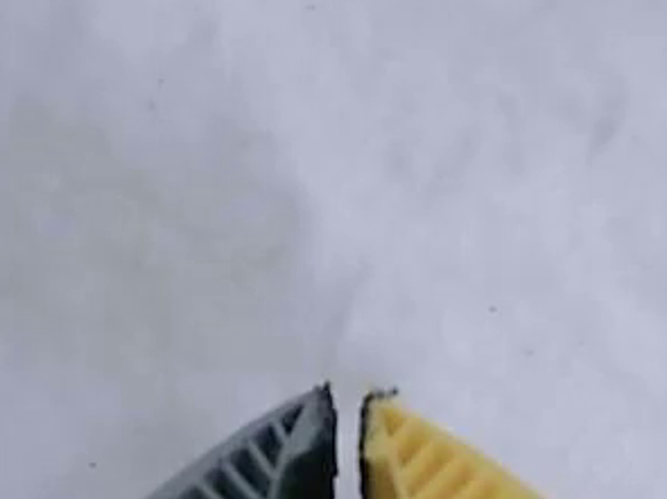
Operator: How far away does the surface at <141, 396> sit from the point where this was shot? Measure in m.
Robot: 0.155
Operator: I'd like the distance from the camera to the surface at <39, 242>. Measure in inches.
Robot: 6.1
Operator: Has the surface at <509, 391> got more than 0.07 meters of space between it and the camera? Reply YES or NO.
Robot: YES
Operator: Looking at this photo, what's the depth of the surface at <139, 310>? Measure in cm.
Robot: 15.4
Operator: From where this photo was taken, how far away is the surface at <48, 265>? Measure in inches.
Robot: 6.1
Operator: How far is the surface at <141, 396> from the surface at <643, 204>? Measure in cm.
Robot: 7.9
